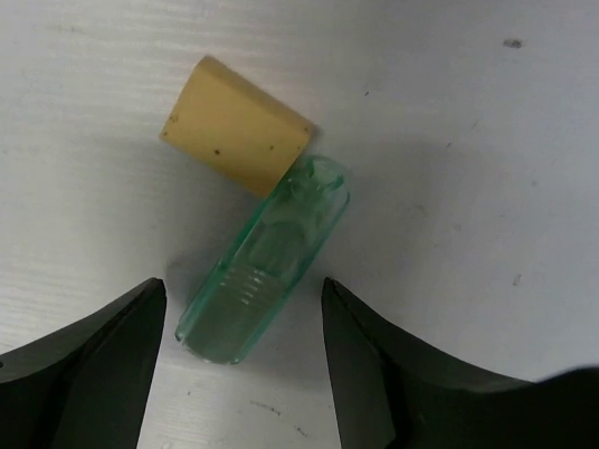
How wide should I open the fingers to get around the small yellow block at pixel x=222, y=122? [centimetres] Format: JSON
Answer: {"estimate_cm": 3.2}
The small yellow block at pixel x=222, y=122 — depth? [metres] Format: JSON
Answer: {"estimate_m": 0.107}
